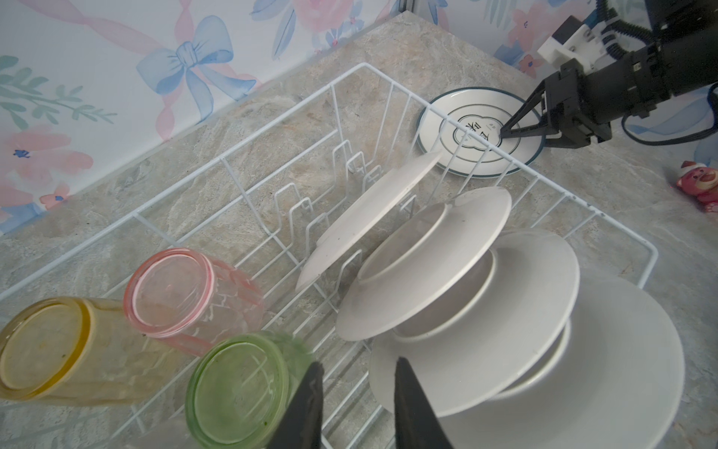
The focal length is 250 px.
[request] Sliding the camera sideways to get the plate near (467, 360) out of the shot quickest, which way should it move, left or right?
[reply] Left
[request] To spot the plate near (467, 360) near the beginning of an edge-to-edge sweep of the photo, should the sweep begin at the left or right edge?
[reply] Right
